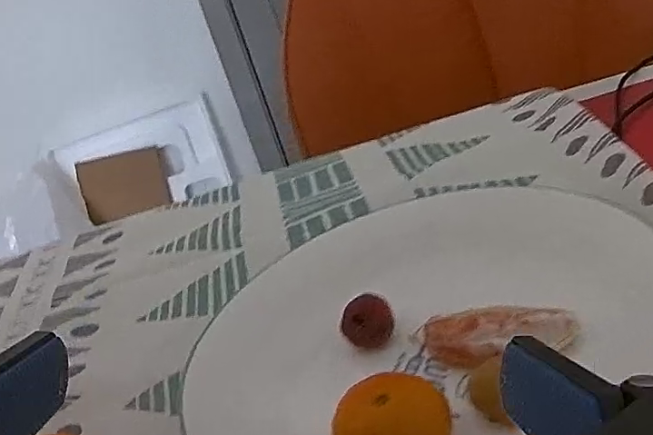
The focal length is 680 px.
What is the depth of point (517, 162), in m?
0.417
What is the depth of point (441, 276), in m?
0.313
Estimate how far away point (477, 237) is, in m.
0.315
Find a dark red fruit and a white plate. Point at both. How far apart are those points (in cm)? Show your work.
Dark red fruit: pixel (369, 324), depth: about 29.2 cm
White plate: pixel (268, 373), depth: about 28.6 cm
Difference in the image plane: about 4.9 cm
Depth difference = 29.2 - 28.6 = 0.6 cm
Distance = sqrt(difference in the image plane^2 + depth difference^2) = sqrt(4.9^2 + 0.6^2) = 4.9 cm
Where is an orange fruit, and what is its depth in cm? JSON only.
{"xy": [389, 423], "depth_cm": 21.4}
